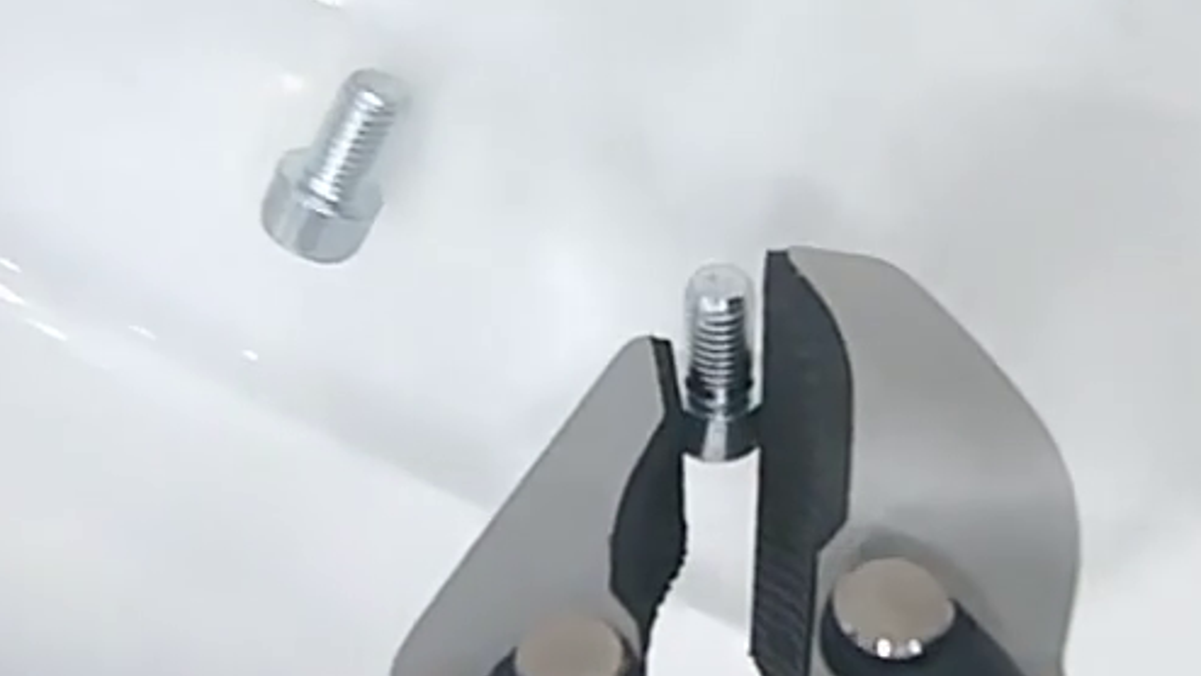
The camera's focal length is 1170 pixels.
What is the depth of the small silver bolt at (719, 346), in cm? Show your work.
Real size ≈ 2.1 cm
Endpoints: (719, 263), (719, 463)
Size in pixels = 463 - 263 = 200 px
Distance from the camera = focal length * real size / size in pixels = 1170 * 2.1 / 200 = 12.3 cm
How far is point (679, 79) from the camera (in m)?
0.13
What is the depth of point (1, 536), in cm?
21.2
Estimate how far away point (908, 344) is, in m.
0.11
